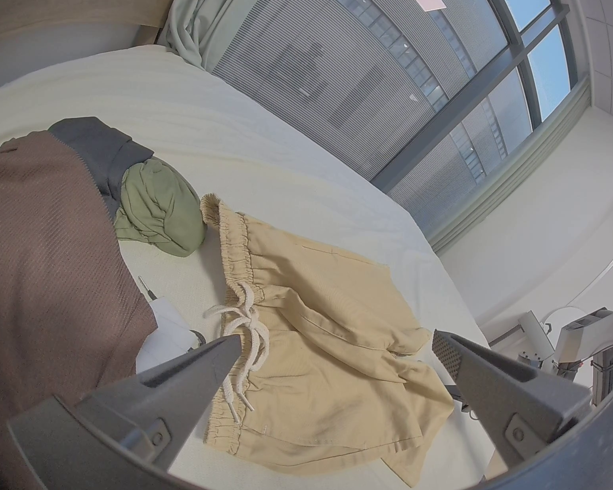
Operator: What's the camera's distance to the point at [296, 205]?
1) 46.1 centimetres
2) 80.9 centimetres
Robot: 1) 46.1 centimetres
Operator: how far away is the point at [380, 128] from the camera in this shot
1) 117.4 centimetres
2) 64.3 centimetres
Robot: 1) 117.4 centimetres
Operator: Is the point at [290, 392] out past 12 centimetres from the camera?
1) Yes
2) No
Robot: 1) Yes
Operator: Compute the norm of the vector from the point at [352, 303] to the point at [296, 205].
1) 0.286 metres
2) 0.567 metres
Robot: 1) 0.286 metres
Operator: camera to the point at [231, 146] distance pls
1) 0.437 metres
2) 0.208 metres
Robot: 1) 0.437 metres
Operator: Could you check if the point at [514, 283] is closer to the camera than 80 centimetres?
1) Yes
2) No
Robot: 2) No
